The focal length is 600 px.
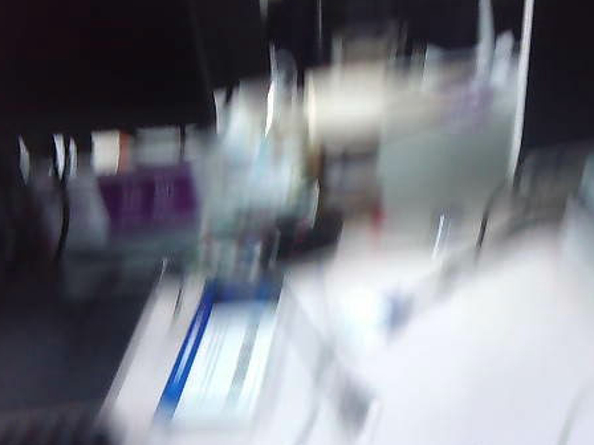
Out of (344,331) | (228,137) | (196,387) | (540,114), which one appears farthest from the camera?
(228,137)

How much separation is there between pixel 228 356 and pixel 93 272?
260 millimetres

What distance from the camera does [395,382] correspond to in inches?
23.91

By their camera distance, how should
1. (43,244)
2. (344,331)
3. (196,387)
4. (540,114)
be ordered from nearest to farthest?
(540,114)
(196,387)
(344,331)
(43,244)

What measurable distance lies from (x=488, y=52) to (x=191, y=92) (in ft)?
1.60

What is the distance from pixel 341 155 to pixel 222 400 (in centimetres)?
38.2

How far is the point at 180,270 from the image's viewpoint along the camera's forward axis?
0.80 m

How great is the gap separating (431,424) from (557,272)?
0.30m

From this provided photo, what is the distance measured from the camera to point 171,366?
26.09 inches

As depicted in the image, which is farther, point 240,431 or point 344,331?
point 344,331

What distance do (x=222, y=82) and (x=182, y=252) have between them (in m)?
0.23

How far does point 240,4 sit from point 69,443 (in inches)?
20.67

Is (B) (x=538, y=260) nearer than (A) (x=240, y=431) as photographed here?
No

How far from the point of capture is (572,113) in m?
0.55

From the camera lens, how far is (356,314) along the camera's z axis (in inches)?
27.04

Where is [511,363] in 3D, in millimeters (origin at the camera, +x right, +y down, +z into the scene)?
(224, 148, 611)

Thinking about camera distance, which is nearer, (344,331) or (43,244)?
(344,331)

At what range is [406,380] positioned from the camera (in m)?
0.61

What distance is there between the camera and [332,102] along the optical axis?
91.8 centimetres

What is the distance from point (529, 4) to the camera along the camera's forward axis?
19.62 inches

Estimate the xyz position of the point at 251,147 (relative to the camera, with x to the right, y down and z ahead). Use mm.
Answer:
(-65, -107, 876)

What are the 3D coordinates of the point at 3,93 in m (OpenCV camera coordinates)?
(-0.249, -0.110, 0.548)

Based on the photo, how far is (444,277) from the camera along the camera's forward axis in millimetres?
746
